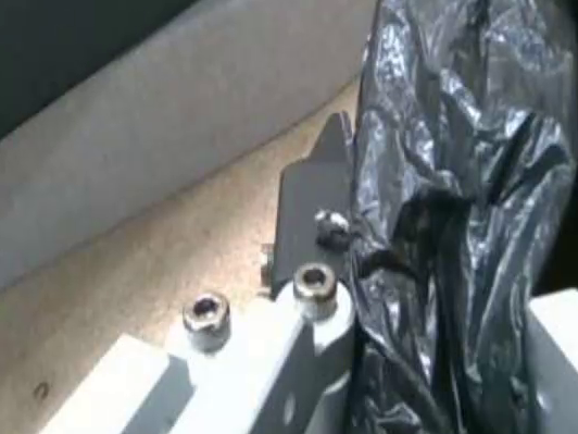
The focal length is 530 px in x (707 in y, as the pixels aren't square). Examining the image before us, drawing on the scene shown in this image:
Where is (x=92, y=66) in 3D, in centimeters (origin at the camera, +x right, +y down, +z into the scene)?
(-19.6, -11.3, 52.3)

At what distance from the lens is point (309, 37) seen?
65.1 cm

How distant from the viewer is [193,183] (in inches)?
26.32

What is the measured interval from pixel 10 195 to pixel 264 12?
0.314m

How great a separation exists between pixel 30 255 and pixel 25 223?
0.124 ft

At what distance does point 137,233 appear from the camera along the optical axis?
2.110ft

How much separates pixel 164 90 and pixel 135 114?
0.123 ft

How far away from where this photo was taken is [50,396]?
21.35 inches

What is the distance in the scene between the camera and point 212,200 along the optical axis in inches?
25.70

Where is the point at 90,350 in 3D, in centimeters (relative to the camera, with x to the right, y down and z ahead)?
(-20.8, 10.5, 56.5)

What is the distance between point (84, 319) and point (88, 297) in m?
0.022

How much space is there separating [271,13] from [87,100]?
0.710 feet

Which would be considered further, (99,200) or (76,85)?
(99,200)

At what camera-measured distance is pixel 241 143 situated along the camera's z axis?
0.674 m

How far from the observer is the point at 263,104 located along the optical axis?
0.661 m

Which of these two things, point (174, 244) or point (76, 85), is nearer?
point (76, 85)

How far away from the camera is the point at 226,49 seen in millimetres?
599

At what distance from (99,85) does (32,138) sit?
0.260 ft

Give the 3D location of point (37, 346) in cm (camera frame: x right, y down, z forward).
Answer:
(-27.0, 10.3, 57.7)

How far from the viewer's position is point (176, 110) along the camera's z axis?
23.74 inches
